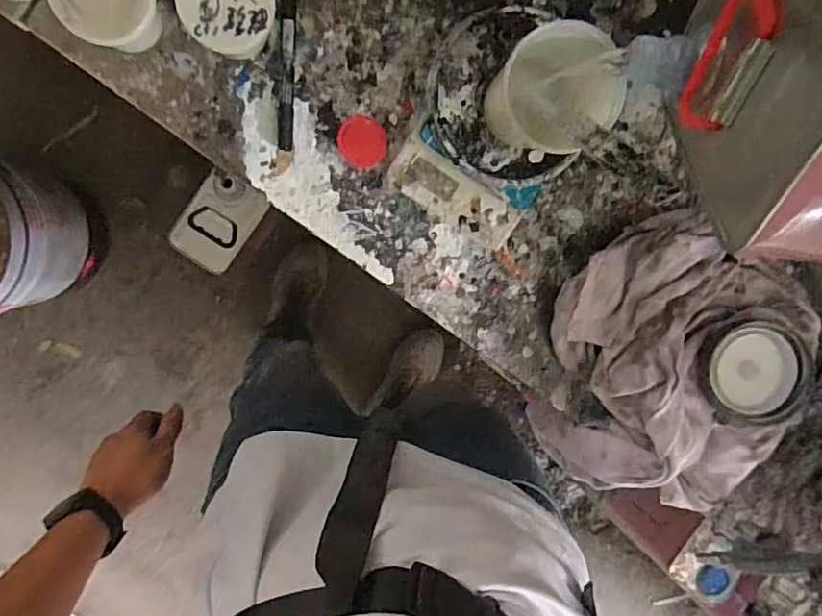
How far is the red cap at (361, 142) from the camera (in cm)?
51.6
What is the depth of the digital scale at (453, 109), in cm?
51.5
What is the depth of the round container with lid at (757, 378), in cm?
54.1
